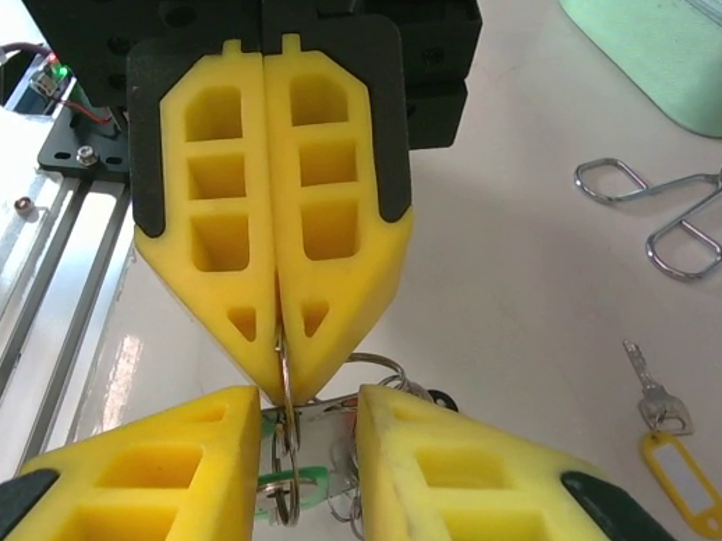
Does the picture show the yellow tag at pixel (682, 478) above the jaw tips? No.
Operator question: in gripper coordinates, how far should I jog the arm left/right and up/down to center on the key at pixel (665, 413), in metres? To line the gripper up with the key at pixel (665, 413) in its own frame, it should move 0.188 m to the right and 0.147 m down.
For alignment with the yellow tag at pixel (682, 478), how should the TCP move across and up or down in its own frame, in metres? The gripper should go 0.182 m to the right and 0.160 m down.
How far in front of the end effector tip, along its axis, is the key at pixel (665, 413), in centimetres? 14.1 cm.
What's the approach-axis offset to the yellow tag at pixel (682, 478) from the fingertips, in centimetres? 11.1 cm or so.
